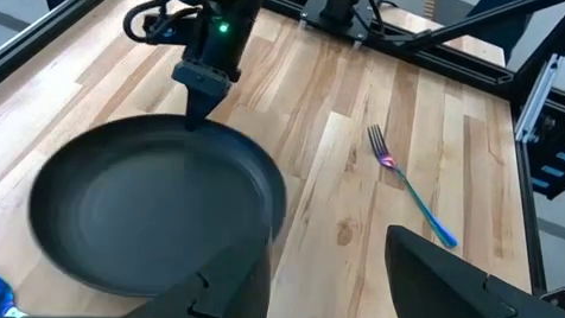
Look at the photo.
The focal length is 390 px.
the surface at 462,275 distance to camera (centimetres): 7.1
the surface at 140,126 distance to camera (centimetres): 46.8
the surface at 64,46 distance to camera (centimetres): 56.1
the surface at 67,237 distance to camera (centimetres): 38.3
